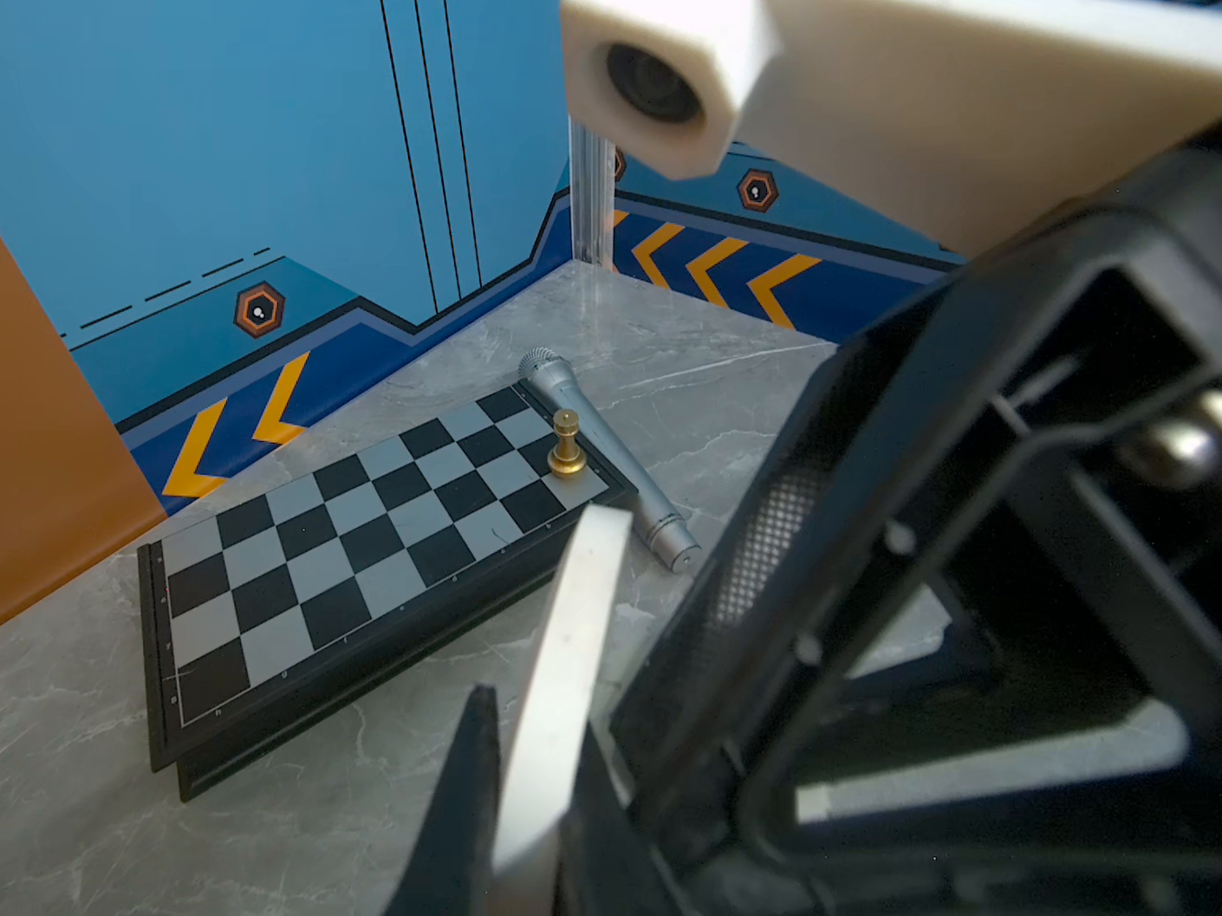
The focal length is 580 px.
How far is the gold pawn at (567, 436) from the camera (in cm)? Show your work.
True size: about 5.1 cm
Opposite edges: (567, 409), (567, 478)
Size in the image = 478 - 409 = 69 px
Depth = focal length * true size / size in the image = 580 * 5.1 / 69 = 42.9 cm
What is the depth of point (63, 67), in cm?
36.4
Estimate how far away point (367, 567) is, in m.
0.383
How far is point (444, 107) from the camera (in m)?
0.589
